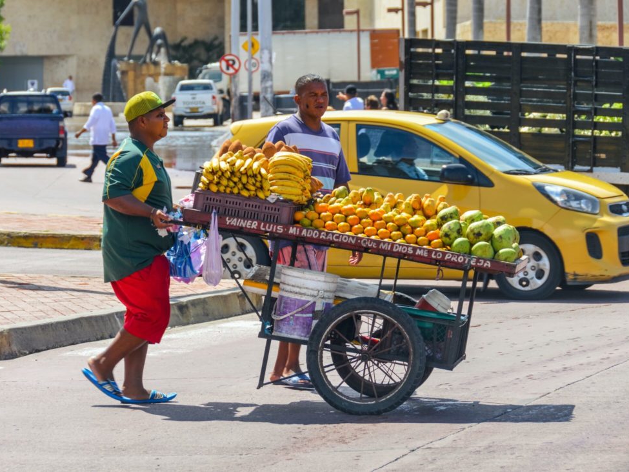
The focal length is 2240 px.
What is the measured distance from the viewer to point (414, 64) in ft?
89.6

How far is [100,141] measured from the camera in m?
43.1

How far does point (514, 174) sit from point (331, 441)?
31.2 feet

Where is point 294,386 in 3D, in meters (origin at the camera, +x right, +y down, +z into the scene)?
(-0.12, 0.88, 13.10)

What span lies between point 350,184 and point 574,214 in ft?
6.78

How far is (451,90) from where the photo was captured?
2690 cm

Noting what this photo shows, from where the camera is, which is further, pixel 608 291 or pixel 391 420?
pixel 608 291

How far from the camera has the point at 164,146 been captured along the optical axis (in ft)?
222

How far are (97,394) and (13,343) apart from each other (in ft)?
8.26

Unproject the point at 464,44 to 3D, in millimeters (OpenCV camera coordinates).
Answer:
(1785, -2285, 26722)

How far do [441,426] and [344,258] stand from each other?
29.8 feet

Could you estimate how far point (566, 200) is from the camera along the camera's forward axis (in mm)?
19842

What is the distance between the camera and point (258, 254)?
2056 centimetres

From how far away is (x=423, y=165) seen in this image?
2019 centimetres

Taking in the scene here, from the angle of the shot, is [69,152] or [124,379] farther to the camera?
[69,152]

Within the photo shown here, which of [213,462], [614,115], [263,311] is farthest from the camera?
[614,115]

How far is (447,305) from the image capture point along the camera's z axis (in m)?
12.7

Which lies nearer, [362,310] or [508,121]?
[362,310]

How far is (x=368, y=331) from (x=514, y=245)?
92 cm

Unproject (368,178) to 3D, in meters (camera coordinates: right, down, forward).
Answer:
(0.49, -0.52, 20.33)

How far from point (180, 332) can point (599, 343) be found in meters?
3.47

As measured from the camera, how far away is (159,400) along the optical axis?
41.2ft

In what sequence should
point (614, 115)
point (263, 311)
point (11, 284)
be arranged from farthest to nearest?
1. point (614, 115)
2. point (11, 284)
3. point (263, 311)
